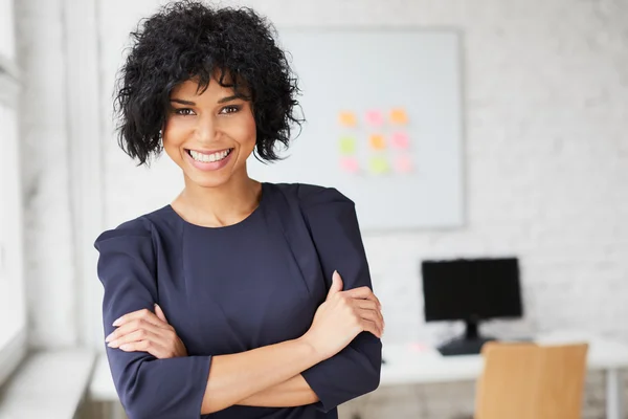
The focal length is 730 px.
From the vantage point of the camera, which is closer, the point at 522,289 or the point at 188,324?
the point at 188,324

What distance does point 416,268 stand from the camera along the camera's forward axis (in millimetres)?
3855

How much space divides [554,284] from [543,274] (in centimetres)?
8

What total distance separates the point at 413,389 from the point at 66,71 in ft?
7.86

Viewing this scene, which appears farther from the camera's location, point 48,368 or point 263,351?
point 48,368

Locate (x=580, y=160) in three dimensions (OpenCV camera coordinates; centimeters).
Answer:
(146, -27, 402)

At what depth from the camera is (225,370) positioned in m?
1.20

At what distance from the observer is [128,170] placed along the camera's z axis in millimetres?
3613

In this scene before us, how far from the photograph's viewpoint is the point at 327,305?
1.27 m

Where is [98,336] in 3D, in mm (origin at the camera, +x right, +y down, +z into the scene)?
(-1056, 624, 3586)

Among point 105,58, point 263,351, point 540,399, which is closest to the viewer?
point 263,351

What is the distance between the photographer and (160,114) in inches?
48.8

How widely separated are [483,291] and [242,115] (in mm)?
2781

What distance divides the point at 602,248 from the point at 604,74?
960 mm

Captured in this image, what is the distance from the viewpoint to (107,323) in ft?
4.18

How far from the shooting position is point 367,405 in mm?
3857

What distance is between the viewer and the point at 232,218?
1.34 m

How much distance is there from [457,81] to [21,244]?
2.30 metres

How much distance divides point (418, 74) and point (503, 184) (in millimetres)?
756

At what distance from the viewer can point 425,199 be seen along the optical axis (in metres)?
3.86

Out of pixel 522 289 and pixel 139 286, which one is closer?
pixel 139 286

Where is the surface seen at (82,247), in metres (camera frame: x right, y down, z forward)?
(-1.12, 0.18, 3.52)

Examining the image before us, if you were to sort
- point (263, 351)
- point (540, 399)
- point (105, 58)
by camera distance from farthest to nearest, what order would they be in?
point (105, 58)
point (540, 399)
point (263, 351)
